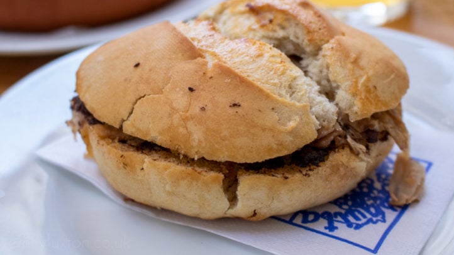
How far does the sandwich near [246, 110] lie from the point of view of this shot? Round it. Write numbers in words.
Eleven inches
